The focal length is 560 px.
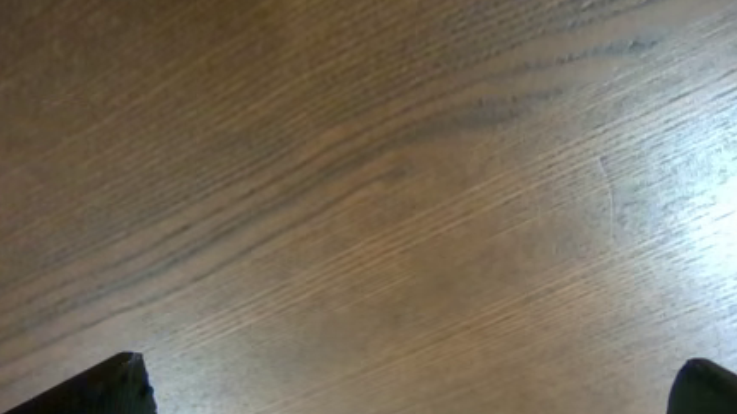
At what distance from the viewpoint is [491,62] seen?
183 millimetres

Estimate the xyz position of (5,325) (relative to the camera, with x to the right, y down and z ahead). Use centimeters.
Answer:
(-14.9, 4.9, 24.3)

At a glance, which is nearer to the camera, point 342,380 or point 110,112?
point 110,112

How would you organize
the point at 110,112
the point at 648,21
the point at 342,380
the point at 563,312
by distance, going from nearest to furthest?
the point at 648,21 → the point at 110,112 → the point at 563,312 → the point at 342,380

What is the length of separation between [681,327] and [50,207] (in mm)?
257

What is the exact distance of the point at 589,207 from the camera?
20.5 centimetres

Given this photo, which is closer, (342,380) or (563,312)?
(563,312)

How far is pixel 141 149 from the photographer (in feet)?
0.671

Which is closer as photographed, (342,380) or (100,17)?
(100,17)

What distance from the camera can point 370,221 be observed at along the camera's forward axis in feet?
0.696

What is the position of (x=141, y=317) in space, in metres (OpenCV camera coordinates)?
(-0.093, 0.045, 0.237)

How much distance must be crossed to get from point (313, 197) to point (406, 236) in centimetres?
3.8

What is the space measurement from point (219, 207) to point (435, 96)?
0.090 meters

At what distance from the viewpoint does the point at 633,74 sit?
182mm

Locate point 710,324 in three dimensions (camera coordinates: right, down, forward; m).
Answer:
(0.145, 0.050, 0.226)

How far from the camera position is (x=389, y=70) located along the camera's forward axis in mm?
186

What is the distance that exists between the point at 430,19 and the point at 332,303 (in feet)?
0.387

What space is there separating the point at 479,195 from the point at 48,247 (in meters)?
0.167

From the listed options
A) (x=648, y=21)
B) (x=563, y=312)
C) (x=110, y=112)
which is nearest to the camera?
(x=648, y=21)

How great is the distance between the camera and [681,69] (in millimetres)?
180

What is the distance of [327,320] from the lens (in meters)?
0.234

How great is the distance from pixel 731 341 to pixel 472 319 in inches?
4.46

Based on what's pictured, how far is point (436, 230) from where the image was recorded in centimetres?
21.2
